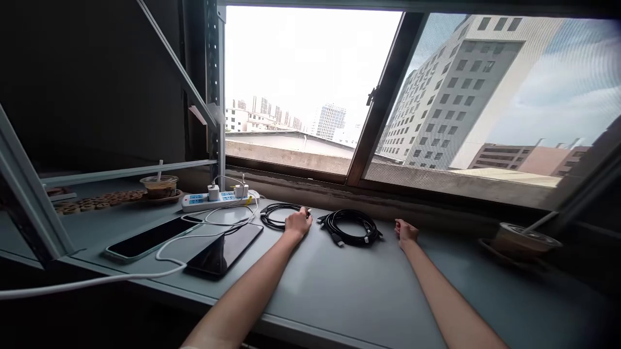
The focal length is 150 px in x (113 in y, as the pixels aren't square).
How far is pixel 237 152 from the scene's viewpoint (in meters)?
2.375

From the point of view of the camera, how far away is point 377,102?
49.2cm

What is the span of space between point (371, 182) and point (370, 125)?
0.281 metres

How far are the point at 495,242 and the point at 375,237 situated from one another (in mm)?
343

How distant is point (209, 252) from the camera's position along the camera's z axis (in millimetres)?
311

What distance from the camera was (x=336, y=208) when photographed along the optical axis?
593 mm

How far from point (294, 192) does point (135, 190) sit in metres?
0.663

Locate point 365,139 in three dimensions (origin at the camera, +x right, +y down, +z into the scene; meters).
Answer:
(0.194, -0.168, 0.537)

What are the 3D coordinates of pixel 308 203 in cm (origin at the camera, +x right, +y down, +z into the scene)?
(-0.4, 15.0, 61.7)

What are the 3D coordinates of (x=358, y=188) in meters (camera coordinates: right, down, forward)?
(0.193, 0.073, 0.605)

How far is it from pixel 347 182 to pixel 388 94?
0.407 metres

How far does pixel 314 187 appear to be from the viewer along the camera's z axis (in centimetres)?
62.4

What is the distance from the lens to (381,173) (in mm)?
2122

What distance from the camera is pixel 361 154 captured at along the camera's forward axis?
55.7cm

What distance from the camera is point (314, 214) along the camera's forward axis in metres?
0.517

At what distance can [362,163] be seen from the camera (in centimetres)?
57.0
